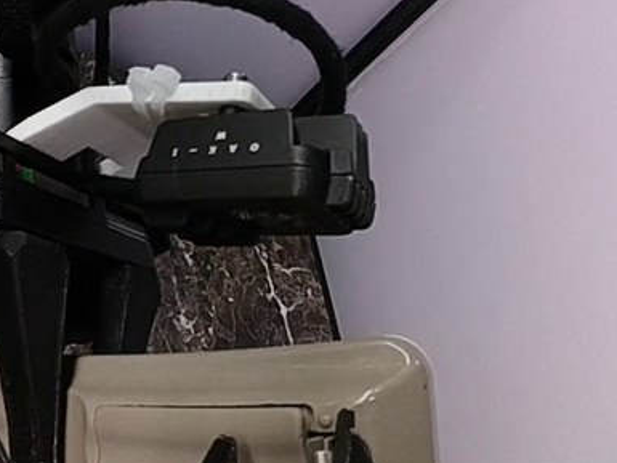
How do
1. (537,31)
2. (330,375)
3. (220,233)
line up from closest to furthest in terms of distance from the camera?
(330,375), (220,233), (537,31)

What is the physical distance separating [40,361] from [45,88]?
0.282 feet

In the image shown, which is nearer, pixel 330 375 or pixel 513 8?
pixel 330 375

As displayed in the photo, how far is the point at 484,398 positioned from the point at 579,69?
41.6 centimetres

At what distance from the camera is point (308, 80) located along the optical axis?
948 millimetres

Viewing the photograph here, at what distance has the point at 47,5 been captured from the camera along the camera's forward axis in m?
0.149

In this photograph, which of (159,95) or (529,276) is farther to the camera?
(529,276)

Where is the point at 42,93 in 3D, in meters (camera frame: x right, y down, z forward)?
(-0.085, -0.043, 0.157)

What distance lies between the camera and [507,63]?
69.4cm

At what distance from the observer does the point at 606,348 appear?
0.521 m

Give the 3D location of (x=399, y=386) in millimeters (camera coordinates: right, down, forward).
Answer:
(18, 31, 106)

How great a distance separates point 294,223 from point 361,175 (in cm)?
2.1

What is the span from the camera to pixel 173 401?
0.385 ft

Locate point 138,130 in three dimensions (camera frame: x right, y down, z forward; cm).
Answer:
(-4.5, -2.6, 13.9)

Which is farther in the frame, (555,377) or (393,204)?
(393,204)

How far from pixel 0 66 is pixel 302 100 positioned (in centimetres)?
86.0

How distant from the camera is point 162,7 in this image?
735 millimetres

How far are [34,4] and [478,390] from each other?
61.7 cm

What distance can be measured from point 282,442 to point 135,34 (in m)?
0.780

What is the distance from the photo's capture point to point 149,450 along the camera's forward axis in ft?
0.377

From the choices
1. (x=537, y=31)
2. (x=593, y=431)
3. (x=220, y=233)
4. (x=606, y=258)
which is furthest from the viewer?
(x=537, y=31)

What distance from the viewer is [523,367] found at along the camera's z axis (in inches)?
23.19

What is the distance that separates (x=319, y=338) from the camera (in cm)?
75.1
